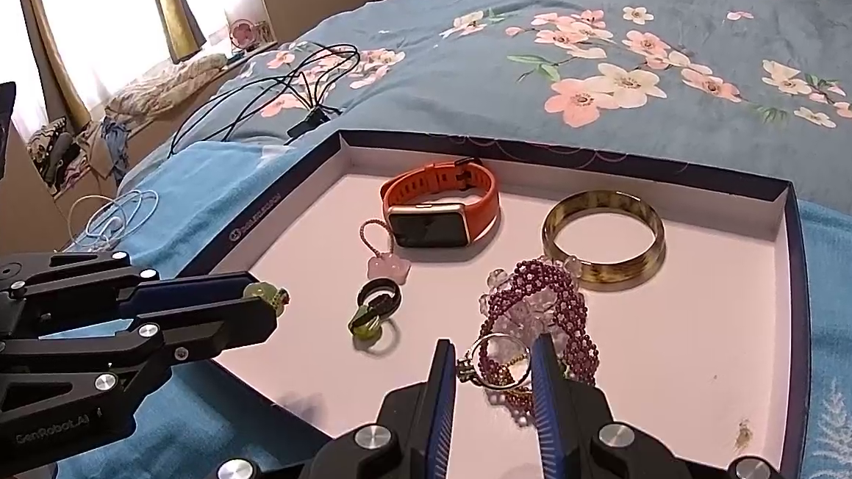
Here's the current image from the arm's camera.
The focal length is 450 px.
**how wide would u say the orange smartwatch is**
Close to 2.4 inches.

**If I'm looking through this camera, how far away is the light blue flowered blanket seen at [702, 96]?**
Roughly 18.5 inches.

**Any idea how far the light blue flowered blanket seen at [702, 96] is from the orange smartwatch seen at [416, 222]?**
Best guess: 16.0 inches.

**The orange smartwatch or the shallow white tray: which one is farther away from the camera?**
The orange smartwatch is deeper.

